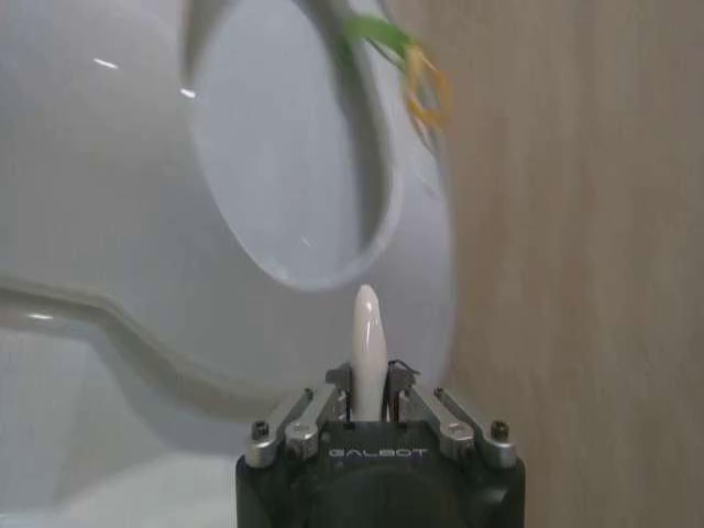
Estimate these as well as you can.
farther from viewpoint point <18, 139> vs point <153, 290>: point <153, 290>
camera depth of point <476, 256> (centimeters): 71.9
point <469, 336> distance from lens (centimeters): 70.2
